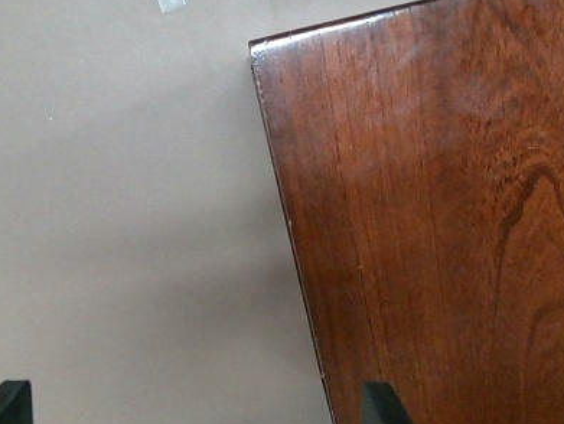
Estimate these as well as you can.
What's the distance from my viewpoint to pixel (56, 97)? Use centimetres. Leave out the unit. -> 52.2
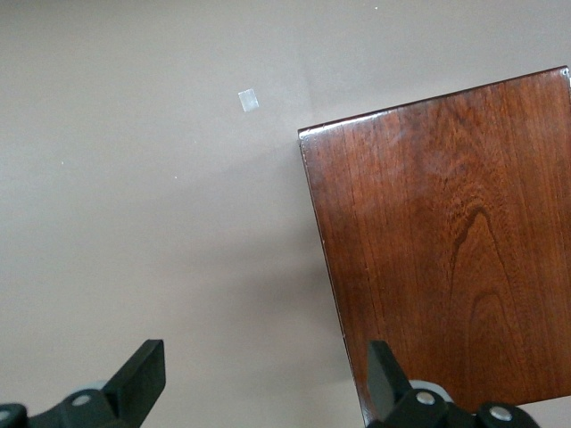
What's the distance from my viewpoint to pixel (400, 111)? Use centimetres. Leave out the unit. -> 32.5
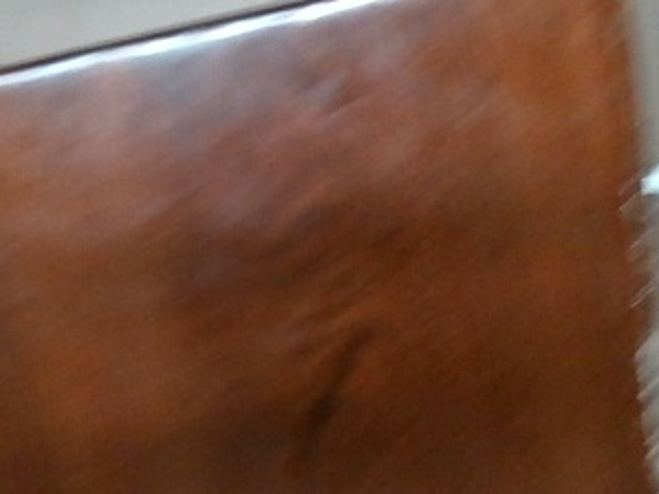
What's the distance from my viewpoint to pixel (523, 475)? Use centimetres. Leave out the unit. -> 32.3
